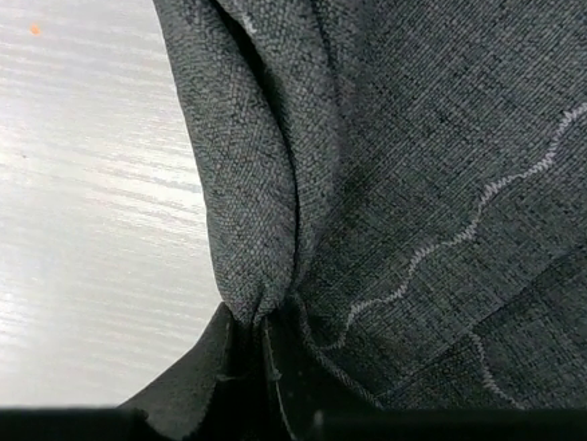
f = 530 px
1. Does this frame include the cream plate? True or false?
false
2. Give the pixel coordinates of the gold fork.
The camera can't see the gold fork from here.
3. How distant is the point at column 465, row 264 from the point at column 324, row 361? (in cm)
approximately 4.5 centimeters
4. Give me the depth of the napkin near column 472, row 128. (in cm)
approximately 13.0 centimeters
